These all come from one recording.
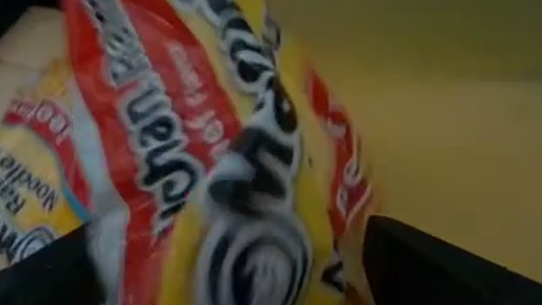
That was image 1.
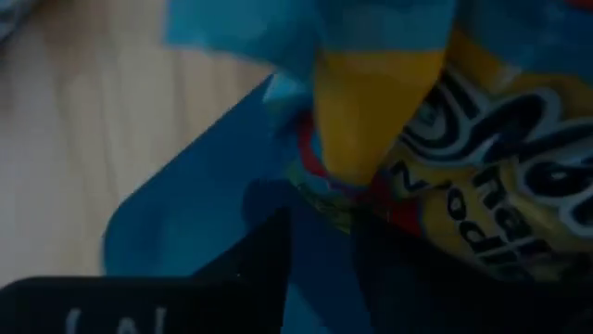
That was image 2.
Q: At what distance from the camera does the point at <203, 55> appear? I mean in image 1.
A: 9.0 centimetres.
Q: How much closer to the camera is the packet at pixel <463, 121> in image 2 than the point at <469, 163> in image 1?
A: 11.5 centimetres.
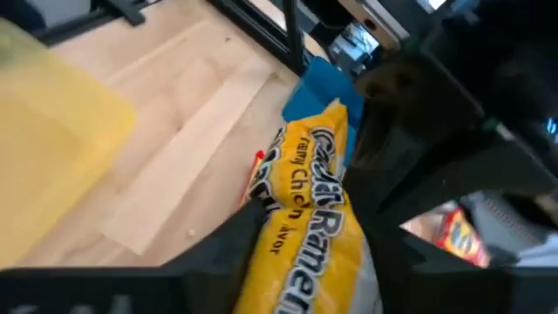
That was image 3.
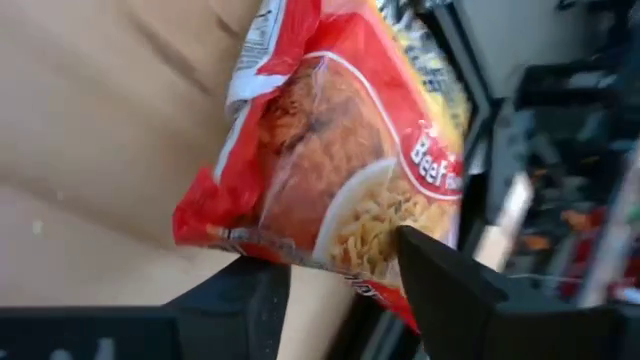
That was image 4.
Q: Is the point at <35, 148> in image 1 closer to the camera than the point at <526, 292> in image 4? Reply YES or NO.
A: NO.
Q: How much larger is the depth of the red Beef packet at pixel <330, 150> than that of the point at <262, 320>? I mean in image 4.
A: 2.1 centimetres.
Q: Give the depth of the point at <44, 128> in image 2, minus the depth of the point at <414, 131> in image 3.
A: 3.7 centimetres.
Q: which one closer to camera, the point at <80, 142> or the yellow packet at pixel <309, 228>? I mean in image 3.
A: The yellow packet at pixel <309, 228>.
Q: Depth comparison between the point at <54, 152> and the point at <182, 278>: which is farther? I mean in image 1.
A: The point at <54, 152>.
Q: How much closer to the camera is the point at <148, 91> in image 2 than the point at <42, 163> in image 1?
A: 3.7 centimetres.
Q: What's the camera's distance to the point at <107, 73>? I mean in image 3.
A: 30.5 centimetres.
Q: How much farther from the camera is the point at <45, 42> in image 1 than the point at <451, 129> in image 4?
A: 17.1 centimetres.
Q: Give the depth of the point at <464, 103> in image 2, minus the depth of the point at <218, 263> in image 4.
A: -5.4 centimetres.
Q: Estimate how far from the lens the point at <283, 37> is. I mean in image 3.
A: 51.5 centimetres.
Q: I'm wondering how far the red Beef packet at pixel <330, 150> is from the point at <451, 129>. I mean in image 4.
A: 7.5 centimetres.
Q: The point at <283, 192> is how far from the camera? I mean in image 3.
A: 8.9 centimetres.
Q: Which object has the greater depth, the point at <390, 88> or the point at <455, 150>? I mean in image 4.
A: The point at <455, 150>.
